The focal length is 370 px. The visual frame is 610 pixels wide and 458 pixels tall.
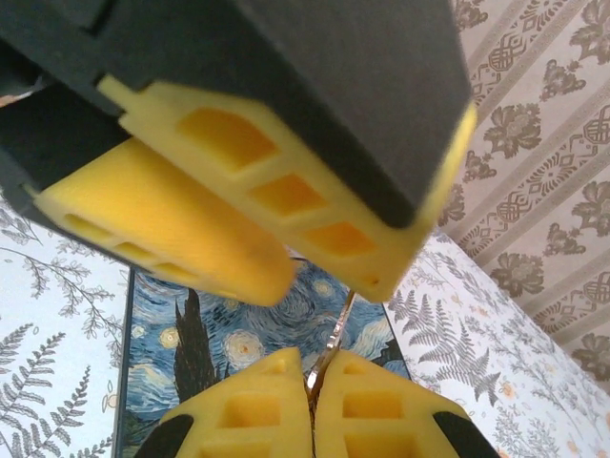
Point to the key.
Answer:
(335, 329)

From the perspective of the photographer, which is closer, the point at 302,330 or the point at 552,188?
the point at 302,330

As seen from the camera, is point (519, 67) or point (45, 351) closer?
point (45, 351)

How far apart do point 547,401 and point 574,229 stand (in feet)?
0.674

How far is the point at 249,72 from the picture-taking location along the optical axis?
0.100 ft

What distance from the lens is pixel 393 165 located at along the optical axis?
0.131 feet

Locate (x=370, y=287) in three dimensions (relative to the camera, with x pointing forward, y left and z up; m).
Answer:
(0.066, -0.011, -0.010)

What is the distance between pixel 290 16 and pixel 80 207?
5.8 centimetres

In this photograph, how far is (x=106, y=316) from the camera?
0.260 m

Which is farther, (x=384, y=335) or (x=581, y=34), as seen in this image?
(x=581, y=34)

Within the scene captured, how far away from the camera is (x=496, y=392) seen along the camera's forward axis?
376 millimetres

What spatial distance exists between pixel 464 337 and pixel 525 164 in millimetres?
235

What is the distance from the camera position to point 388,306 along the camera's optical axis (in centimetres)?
39.0

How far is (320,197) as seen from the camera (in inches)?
1.88

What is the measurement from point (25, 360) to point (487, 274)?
21.19 inches

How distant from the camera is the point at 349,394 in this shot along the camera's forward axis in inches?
2.81

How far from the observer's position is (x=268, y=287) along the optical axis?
0.325 feet

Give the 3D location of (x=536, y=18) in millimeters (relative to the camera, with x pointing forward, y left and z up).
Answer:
(425, -264, 242)
